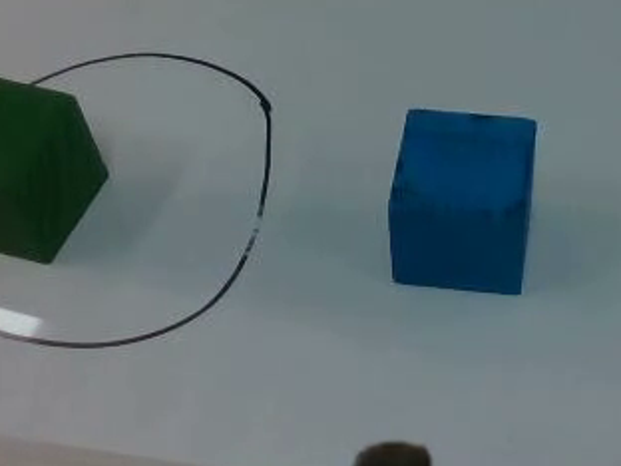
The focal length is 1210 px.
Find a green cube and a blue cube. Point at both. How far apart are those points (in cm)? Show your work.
Green cube: at (0, 166), depth ≈ 44.9 cm
Blue cube: at (462, 200), depth ≈ 43.5 cm
Gap across the image ≈ 17.0 cm
Depth gap = 44.9 - 43.5 = 1.4 cm
Straight-line distance = √(gap across the image² + depth gap²) = √(17.0² + 1.4²) = 17.1 cm
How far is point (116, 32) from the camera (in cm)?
57.3
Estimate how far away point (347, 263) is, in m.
0.482
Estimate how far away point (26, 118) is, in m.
0.464
